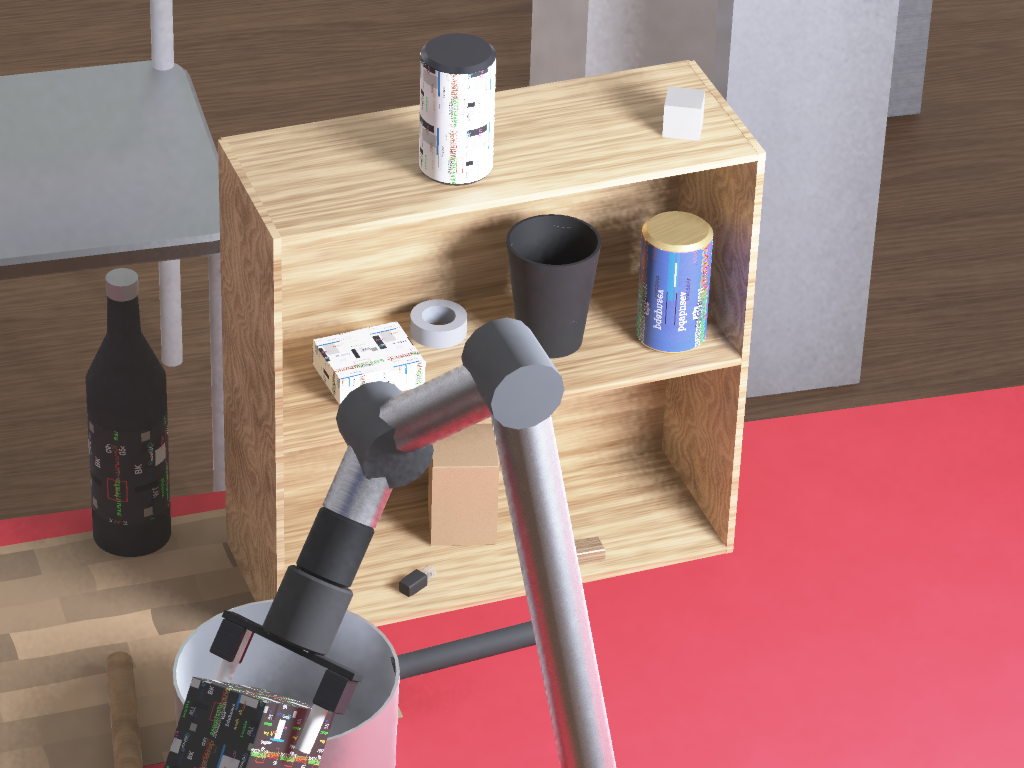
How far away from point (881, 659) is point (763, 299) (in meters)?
1.383

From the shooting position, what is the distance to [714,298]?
11.385ft

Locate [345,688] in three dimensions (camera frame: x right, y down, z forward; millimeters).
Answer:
(-129, 236, 2837)

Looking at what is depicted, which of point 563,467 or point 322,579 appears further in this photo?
point 563,467

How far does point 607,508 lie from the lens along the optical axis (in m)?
3.607

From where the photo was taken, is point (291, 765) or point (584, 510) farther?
point (584, 510)

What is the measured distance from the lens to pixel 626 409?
364.3 cm

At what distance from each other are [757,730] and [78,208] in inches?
53.31

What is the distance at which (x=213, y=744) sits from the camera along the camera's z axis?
2810mm

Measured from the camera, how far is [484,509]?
3528 mm

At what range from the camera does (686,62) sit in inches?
134.83

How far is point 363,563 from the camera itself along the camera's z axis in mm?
3526

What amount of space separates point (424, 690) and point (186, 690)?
0.238 meters

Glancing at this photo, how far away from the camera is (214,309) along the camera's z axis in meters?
4.393

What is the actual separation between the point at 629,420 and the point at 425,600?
0.312 meters

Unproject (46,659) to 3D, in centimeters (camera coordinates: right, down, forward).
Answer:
(-43.3, 25.7, 340.9)

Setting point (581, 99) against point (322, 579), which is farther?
point (581, 99)
